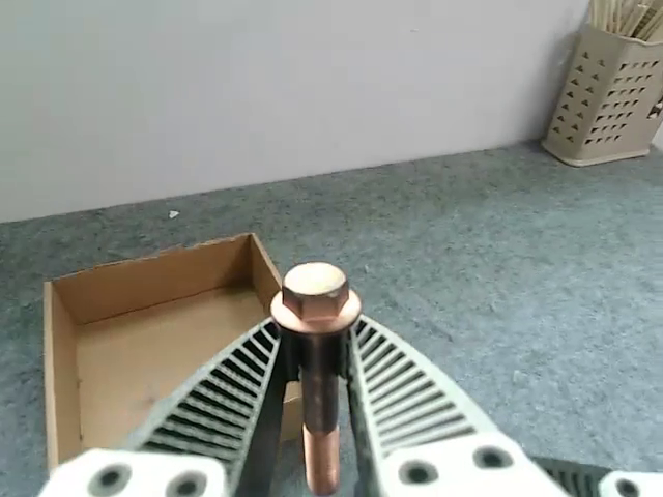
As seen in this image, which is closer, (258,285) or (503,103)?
(258,285)

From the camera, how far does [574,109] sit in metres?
0.59

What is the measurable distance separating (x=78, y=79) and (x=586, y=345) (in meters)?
0.47

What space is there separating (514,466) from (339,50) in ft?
1.48

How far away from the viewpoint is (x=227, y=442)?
3.16 inches

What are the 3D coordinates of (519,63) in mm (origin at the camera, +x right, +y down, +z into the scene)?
(223, -219, 556)

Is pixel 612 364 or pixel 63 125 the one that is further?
pixel 63 125

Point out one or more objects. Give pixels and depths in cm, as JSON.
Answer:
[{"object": "beige perforated holder", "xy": [611, 93], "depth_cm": 54.8}, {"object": "bolt", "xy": [316, 300], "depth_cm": 10.3}, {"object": "box", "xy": [62, 343], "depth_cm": 30.7}]

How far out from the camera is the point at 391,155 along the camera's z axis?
569mm

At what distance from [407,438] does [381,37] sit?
46.1 cm

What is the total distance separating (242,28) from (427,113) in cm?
23.7

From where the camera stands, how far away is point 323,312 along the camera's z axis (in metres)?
0.10

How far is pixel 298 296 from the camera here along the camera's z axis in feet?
0.34

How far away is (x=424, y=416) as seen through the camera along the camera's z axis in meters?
0.08

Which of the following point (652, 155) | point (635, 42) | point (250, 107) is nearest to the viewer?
point (250, 107)

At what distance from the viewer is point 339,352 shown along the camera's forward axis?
0.11 m

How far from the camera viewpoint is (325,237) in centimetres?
46.0

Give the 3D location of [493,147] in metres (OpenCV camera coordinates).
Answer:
(0.218, -0.136, 0.629)
